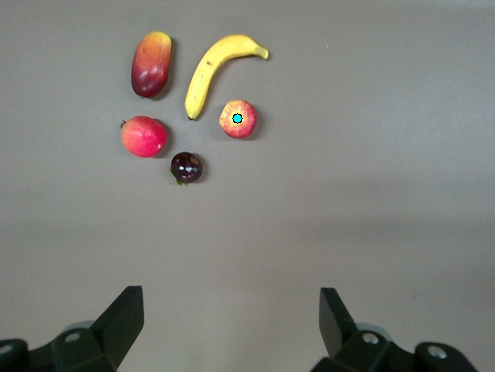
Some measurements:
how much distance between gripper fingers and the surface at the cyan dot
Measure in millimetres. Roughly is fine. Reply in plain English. 408 millimetres from the fingertips.
